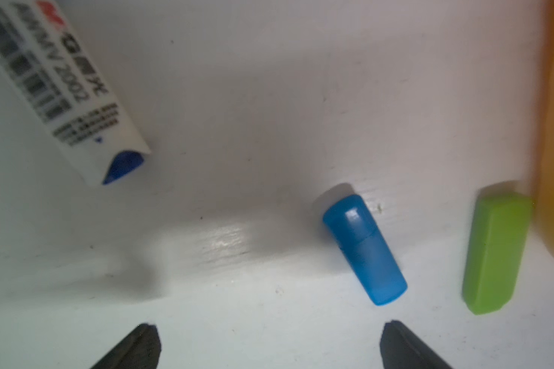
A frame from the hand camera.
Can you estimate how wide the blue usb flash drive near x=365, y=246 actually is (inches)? 0.6
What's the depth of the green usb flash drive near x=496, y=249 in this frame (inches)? 4.2
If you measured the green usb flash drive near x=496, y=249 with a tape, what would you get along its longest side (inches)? 2.3
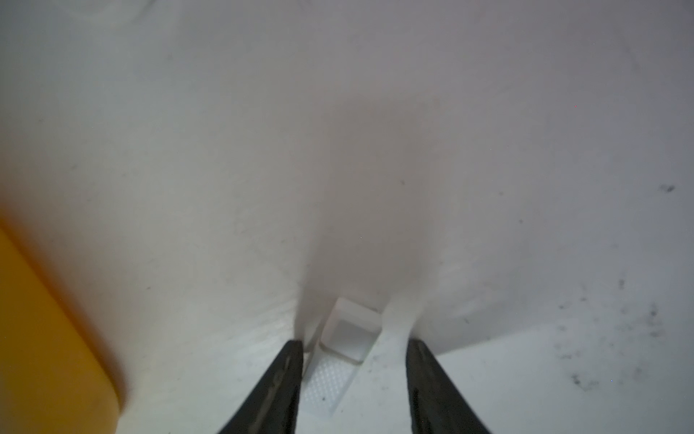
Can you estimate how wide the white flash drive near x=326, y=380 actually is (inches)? 0.7
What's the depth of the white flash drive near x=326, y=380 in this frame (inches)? 3.7
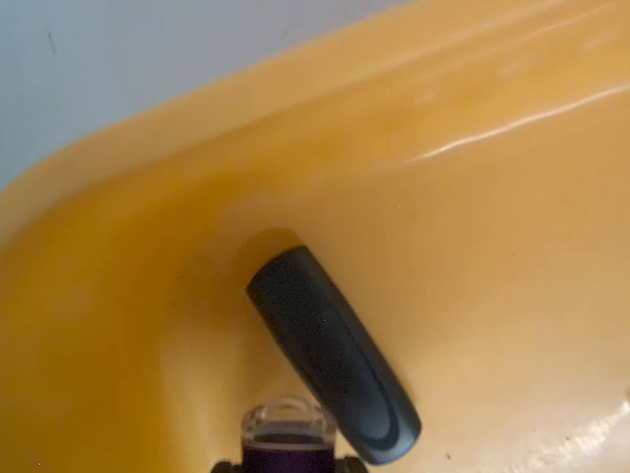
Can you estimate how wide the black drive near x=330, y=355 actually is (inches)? 0.8
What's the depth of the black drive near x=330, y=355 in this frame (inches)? 4.5
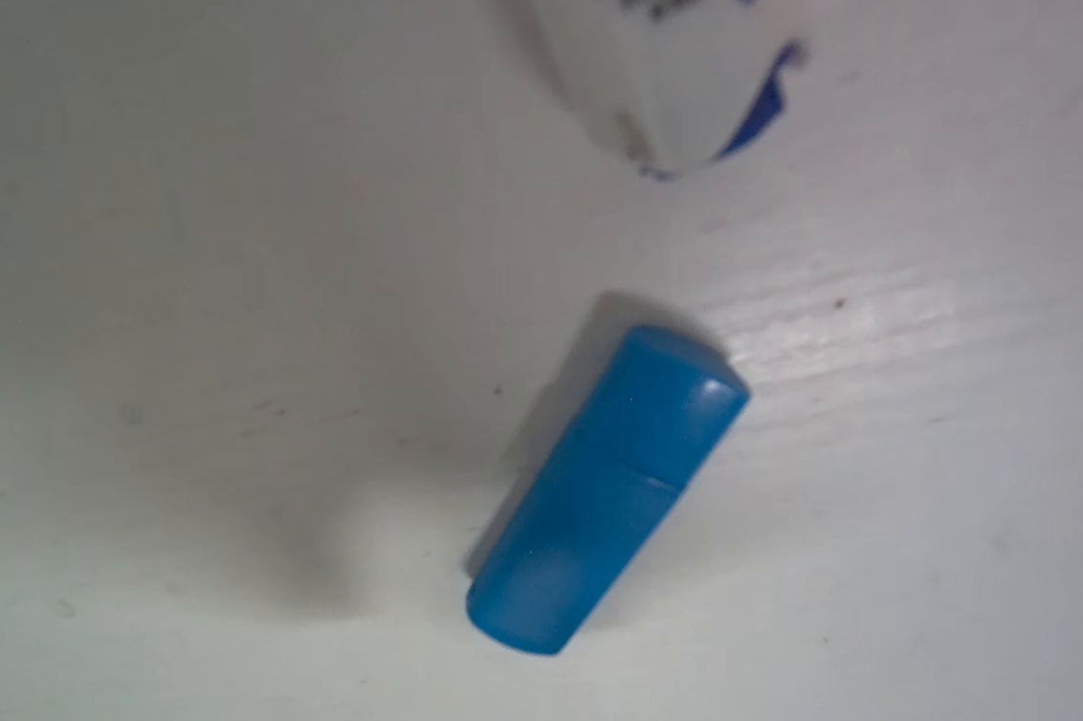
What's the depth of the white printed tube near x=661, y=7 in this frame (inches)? 1.9
